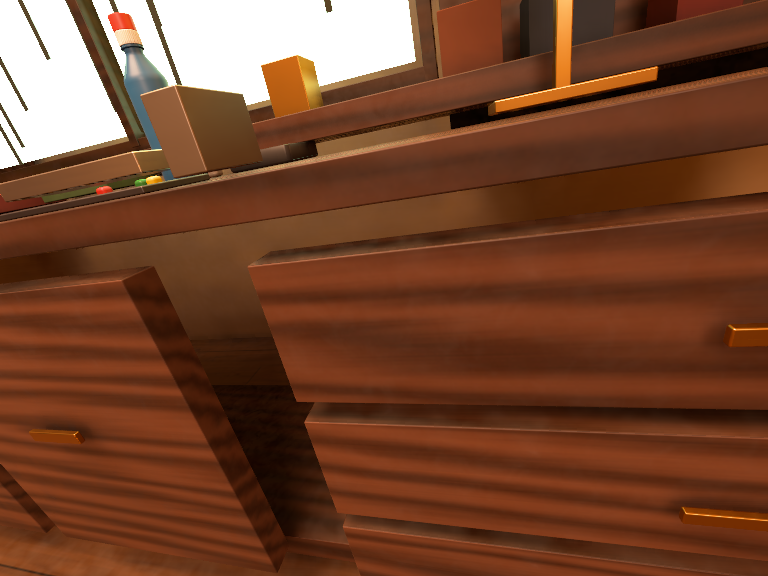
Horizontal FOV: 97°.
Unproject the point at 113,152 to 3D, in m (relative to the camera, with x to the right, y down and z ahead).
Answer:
(-0.815, -0.408, 1.019)

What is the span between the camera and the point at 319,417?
40.5 cm

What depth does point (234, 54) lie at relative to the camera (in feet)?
2.86

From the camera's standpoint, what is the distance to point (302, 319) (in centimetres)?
33.7

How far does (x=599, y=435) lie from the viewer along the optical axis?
32.0cm

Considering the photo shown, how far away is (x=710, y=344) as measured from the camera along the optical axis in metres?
0.26

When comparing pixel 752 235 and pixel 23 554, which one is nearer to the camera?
pixel 752 235

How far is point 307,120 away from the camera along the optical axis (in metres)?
0.62

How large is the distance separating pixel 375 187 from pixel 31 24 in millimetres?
1349

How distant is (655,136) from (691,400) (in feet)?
0.73

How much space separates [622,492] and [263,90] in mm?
1073

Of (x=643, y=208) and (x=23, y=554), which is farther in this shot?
(x=23, y=554)

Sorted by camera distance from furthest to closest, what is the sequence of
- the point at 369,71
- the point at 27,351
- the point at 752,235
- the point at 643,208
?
the point at 369,71 > the point at 27,351 > the point at 643,208 > the point at 752,235

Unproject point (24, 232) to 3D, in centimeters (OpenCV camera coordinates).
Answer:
(-39.1, -6.0, 36.8)

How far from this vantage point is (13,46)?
0.99 meters

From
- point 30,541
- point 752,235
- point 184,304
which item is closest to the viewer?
point 752,235

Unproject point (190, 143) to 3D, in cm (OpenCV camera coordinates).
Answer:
(-17.4, -13.0, 30.4)

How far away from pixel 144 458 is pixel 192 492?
0.09 meters

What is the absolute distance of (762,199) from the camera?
0.24 m

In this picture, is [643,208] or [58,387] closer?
[643,208]

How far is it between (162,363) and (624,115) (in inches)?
19.97

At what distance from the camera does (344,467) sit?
1.387 feet

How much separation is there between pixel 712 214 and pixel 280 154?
57.2 cm
